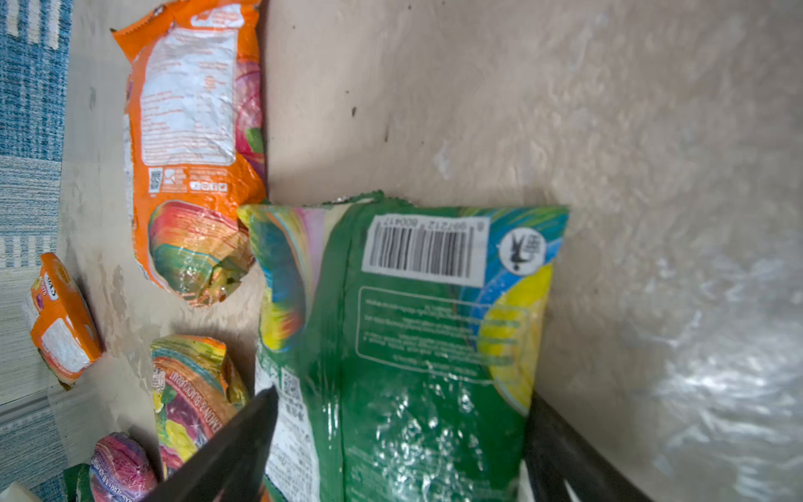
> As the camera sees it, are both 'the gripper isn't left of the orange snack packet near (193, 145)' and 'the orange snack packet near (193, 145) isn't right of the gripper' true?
yes
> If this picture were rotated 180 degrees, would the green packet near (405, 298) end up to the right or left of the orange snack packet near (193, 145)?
left
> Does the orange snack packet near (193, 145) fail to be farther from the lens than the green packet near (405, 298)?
no
